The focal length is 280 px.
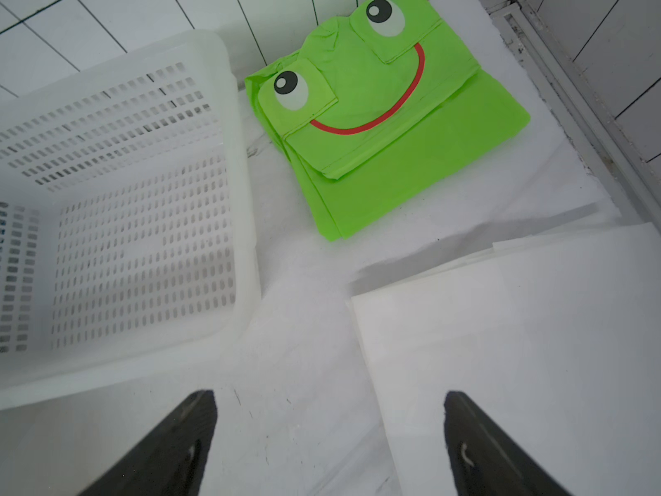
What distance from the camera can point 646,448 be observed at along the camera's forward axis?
19.9 cm

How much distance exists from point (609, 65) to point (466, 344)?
311 millimetres

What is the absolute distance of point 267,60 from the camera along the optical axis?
35.5 cm

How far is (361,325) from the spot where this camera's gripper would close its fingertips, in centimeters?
16.5

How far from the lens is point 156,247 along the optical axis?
33.1 cm

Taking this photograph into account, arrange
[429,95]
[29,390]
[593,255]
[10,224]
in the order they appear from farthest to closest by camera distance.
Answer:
[10,224] > [429,95] > [593,255] > [29,390]

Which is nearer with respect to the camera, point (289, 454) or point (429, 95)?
point (289, 454)

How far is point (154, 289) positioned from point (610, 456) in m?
0.432

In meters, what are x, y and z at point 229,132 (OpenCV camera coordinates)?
(-0.080, -0.086, 0.222)

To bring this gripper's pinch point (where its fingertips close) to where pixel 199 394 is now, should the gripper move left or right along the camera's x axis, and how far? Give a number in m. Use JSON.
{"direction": "left", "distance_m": 0.042}

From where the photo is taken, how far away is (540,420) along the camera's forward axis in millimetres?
215

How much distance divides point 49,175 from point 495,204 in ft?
1.674

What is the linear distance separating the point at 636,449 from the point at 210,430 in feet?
0.963

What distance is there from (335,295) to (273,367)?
0.088 metres

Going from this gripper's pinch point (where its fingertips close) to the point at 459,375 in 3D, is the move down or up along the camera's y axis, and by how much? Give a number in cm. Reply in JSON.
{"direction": "down", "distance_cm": 4.7}

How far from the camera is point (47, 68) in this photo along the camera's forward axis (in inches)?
11.79

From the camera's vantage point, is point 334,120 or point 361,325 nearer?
point 361,325

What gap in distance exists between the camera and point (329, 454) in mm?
243

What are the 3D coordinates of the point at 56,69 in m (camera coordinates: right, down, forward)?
(-0.298, -0.181, 0.302)

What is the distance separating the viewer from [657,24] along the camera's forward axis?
24.9cm

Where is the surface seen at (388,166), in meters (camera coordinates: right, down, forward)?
(0.060, -0.078, 0.286)

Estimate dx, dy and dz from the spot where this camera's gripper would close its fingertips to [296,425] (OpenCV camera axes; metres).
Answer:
(-0.031, 0.100, 0.158)

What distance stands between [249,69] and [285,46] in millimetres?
54

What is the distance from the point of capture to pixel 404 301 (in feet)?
0.832

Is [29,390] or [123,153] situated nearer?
[29,390]

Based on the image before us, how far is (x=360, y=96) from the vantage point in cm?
30.8

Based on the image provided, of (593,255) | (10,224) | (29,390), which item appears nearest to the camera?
(29,390)
